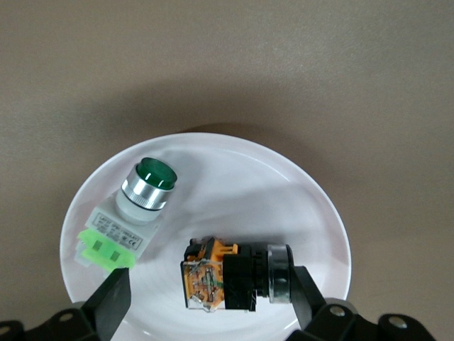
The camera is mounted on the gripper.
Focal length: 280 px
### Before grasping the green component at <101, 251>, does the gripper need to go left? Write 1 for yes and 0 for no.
1

